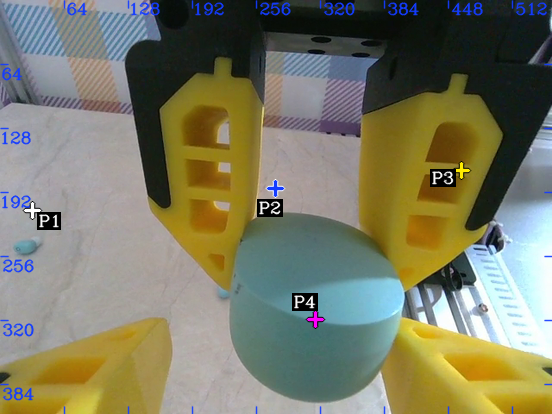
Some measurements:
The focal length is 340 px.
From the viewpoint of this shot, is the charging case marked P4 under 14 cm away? yes
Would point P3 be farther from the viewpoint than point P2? no
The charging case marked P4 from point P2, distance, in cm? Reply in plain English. Just about 45.2 cm.
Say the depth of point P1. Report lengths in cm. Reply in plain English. The camera is 45.1 cm from point P1.
